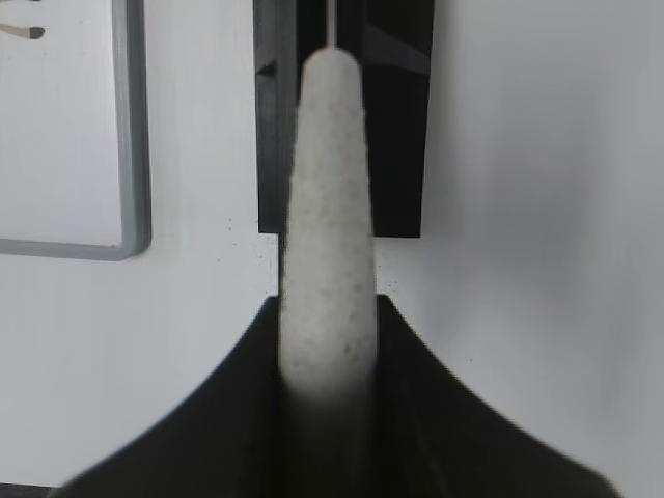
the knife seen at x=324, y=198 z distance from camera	3.8 inches
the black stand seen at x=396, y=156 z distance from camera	9.4 inches
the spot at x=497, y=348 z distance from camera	10.6 inches
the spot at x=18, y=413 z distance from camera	11.4 inches
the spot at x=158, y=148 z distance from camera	9.8 inches
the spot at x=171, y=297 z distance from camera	10.5 inches
